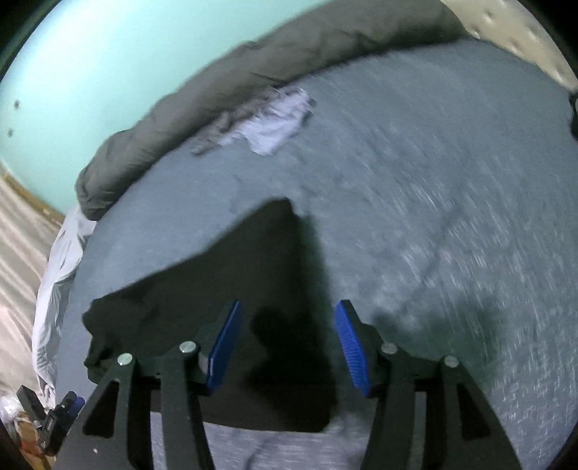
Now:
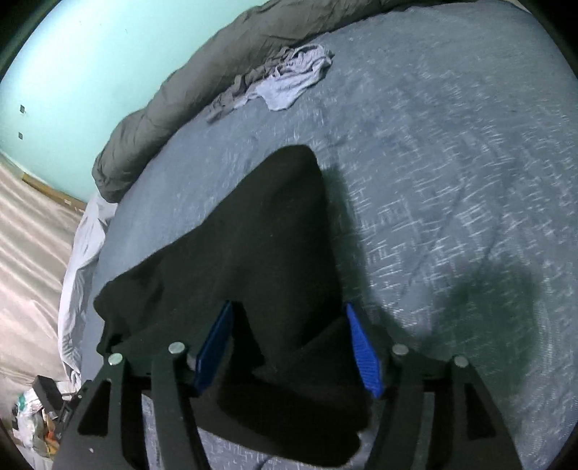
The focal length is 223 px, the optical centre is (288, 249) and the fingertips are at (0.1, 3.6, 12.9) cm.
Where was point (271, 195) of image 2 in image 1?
[255, 235]
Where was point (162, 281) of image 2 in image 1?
[158, 302]
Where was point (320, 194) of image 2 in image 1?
[294, 234]
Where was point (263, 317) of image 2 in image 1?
[254, 329]
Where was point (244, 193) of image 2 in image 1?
[232, 233]
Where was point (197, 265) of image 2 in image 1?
[193, 290]
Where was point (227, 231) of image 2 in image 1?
[221, 264]
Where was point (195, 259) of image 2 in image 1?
[190, 285]
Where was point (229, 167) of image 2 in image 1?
[215, 204]
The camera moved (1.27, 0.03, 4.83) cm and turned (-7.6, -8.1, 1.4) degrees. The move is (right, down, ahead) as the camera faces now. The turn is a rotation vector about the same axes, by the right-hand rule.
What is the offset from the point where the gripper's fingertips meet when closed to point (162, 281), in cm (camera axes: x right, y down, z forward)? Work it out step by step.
Match in image 1: (158, 302)
Lens distortion: too large to triangulate
Depth by eye ≈ 22.3 cm
Right of the camera ≈ -14.4 cm
Down from the camera ≈ 3.6 cm
From the fingertips = (right, down, depth) − fingertips = (-14.4, 3.6, 22.3) − (0.1, 3.6, 12.9) = (-14.5, 0.0, 9.4) cm
Between the fingers? no
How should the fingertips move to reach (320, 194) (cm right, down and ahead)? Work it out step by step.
Match in image 1: (294, 234)
Lens distortion: too large to triangulate
Depth by eye ≈ 15.6 cm
Right of the camera = (x − centre x) × depth ÷ focal length = (320 − 288) × 15.6 ÷ 223 = 2.2 cm
Down from the camera = (y − centre y) × depth ÷ focal length = (194 − 249) × 15.6 ÷ 223 = -3.8 cm
From the fingertips = (right, down, depth) − fingertips = (2.2, -3.8, 15.6) − (0.1, 3.6, 12.9) = (2.1, -7.4, 2.7) cm
Between the fingers? no
